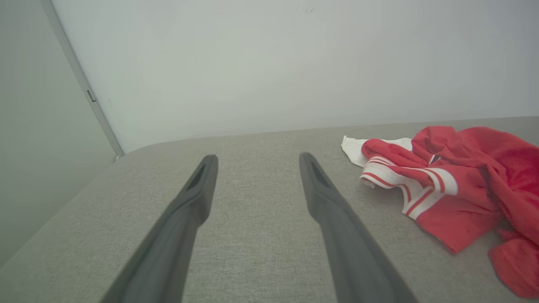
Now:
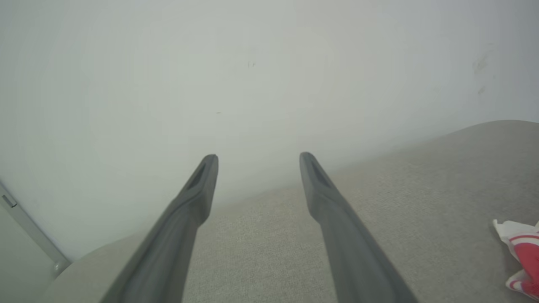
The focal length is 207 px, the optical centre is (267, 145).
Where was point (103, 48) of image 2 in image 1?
out of view
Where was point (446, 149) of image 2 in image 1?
[482, 123]
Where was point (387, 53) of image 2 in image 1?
[450, 20]
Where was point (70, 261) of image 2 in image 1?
[128, 157]
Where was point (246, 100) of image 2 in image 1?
[297, 44]
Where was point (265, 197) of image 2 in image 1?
[296, 130]
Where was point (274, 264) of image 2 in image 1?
[295, 166]
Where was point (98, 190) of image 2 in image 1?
[160, 102]
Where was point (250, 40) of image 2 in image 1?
out of view
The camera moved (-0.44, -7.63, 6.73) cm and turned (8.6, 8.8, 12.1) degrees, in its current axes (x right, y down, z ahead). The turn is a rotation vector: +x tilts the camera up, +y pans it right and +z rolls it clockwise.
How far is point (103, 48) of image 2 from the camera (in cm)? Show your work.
Same point in image 1: out of view, so can't triangulate
Estimated depth ≈ 42.6 cm
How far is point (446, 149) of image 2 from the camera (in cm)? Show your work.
Same point in image 1: (482, 123)
Lens distortion: too large to triangulate
Estimated depth ≈ 43.7 cm
